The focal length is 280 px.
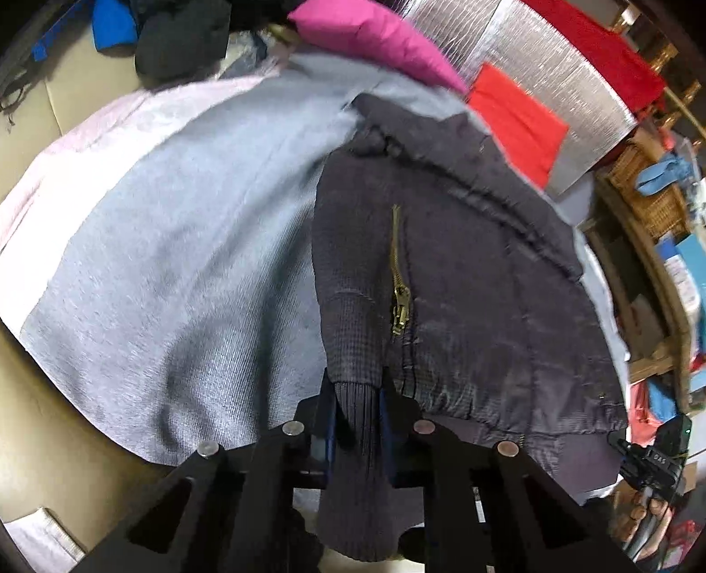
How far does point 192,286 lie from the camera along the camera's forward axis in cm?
16.1

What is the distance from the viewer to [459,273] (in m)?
0.24

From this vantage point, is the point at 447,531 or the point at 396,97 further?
the point at 396,97

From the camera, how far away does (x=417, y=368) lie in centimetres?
17.0

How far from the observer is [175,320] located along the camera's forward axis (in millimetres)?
145

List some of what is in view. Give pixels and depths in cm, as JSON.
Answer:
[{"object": "grey blanket", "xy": [175, 266], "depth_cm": 16.7}]

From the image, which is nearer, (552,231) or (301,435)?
(301,435)

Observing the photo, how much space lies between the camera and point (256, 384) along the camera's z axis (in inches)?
5.63

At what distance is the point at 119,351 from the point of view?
125 millimetres

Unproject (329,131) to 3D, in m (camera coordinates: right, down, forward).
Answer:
(-0.031, -0.206, 0.323)

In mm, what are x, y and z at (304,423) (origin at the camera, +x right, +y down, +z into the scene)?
(-15, 42, 77)

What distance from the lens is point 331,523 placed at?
0.233 ft

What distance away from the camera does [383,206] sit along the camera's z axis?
0.780 feet

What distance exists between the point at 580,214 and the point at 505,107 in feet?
2.07

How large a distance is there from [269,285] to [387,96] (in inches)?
19.53

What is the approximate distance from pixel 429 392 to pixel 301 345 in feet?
0.29

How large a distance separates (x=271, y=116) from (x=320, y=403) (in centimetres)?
36.7
